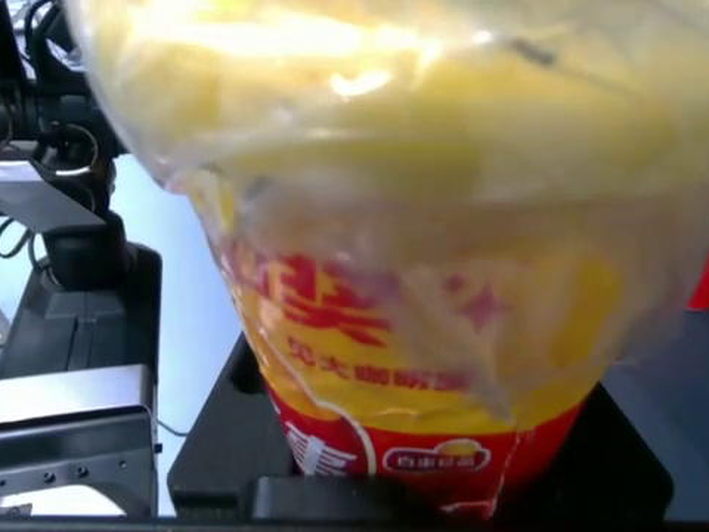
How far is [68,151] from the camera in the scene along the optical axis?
1.379 ft

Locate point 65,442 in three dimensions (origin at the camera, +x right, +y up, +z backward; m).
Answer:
(-0.238, -0.145, -0.391)

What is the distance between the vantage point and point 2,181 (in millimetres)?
398

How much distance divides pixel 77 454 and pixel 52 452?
0.019 meters

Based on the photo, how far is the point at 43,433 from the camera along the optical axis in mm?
390

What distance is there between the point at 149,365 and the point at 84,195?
166mm

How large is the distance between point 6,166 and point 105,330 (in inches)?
6.58

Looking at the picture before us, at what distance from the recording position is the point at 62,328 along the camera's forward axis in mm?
458

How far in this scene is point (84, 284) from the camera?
492 mm

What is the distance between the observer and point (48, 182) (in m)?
0.410

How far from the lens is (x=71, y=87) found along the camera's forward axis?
1.315 feet

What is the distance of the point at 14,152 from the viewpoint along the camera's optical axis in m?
0.405

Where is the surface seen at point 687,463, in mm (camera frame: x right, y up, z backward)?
(169, -100, -244)

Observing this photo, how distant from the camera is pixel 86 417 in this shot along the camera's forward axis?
39.8 centimetres

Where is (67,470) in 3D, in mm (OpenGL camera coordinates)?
(-234, -167, -387)
